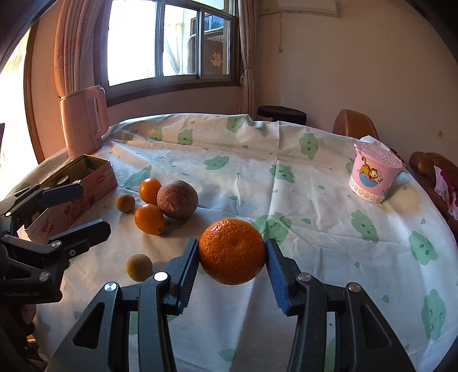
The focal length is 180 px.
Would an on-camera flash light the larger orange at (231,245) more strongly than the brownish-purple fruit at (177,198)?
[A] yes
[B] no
[A]
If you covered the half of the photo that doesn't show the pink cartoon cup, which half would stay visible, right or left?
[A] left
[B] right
[B]
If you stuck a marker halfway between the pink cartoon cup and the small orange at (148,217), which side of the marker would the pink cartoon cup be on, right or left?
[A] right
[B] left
[A]
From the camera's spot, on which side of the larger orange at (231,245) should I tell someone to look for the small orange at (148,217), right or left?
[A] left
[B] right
[A]
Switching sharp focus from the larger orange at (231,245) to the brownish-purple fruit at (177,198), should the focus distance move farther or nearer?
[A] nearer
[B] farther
[B]
